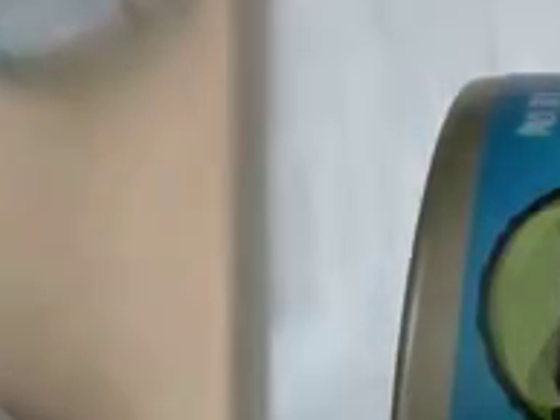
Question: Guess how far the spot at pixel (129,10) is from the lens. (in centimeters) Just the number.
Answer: 26.1

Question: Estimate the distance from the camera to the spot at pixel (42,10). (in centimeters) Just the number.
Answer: 26.1

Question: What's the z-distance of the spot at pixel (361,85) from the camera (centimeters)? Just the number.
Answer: 33.6

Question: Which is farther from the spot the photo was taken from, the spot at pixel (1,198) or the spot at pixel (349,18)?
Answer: spot at pixel (349,18)

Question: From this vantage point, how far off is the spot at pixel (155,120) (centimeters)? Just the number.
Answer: 28.9

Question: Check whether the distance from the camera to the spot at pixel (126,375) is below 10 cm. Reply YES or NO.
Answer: NO

